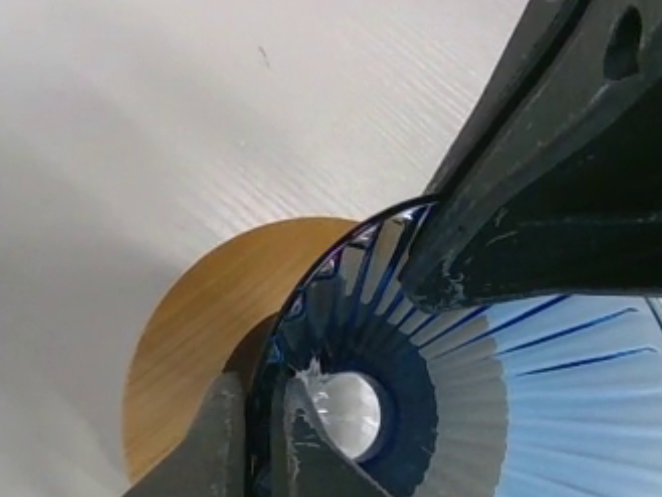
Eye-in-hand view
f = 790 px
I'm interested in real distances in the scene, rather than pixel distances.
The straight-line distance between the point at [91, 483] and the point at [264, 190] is 143 mm.
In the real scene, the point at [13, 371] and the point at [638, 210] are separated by 244 mm, point to point.
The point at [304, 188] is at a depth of 354 mm.
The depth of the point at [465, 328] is 192 mm.
